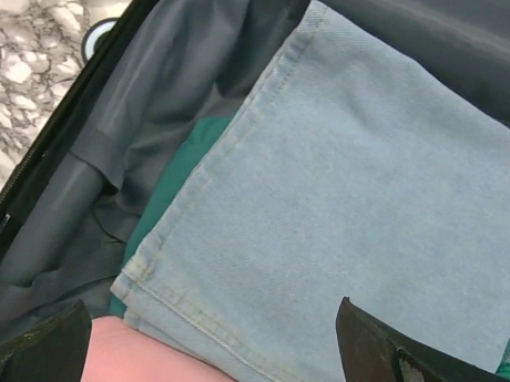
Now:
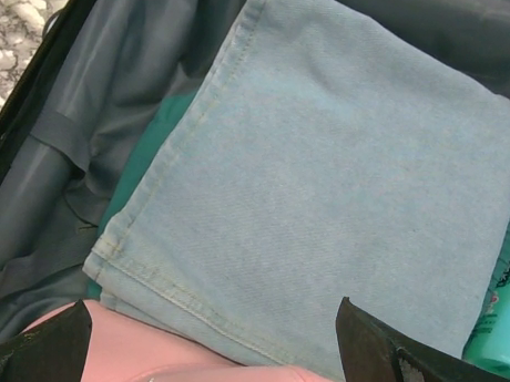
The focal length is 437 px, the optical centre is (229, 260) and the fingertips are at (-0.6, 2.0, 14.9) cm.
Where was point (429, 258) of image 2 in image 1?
[454, 304]
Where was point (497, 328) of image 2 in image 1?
out of view
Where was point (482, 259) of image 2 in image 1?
[507, 309]
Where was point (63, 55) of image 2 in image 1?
[108, 74]
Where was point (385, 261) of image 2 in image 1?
[411, 304]
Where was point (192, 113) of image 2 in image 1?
[228, 138]
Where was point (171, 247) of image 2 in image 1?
[198, 271]
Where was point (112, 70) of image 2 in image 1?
[152, 88]
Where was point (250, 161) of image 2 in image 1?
[283, 191]
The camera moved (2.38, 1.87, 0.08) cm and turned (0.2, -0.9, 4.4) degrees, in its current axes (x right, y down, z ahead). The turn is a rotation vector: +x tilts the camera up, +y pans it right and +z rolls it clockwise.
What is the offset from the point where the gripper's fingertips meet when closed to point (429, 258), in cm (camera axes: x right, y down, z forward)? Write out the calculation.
In image 1: (454, 304)
Lens distortion: small
Without the rotation = (454, 304) rotated by (-0.2, 0.9, -4.4) degrees = (466, 288)
Disparity in x = 466 − 429 = 37 px
Pixels from centre = 466 − 229 = 237 px
Depth = (focal length × move right − pixels from centre × move ahead) / disparity = (437 × 2.38 − 237 × 0.08) / 37 = (1040.06 − 18.96) / 37 = 1021.1 / 37 = 27.6 cm
Right of the camera = (x − centre x) × depth / focal length = (429 − 229) × 27.6 / 437 = 12.6 cm
Down from the camera = (y − centre y) × depth / focal length = (258 − 260) × 27.6 / 437 = -0.1 cm
From the fingertips = (right, down, depth) − fingertips = (12.6, -0.1, 27.6) − (-0.6, 2.0, 14.9) = (13.2, -2.1, 12.7) cm
Would closing now pinch that exact spot? no
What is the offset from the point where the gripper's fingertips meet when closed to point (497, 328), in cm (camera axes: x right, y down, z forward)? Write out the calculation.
In image 1: out of view, so can't triangulate
Estimated depth ≈ 26.8 cm
Right of the camera ≈ 16.7 cm
Down from the camera ≈ 4.2 cm
From the fingertips = (right, down, depth) − fingertips = (16.7, 4.2, 26.8) − (-0.6, 2.0, 14.9) = (17.3, 2.2, 11.9) cm
Would closing now pinch that exact spot? no
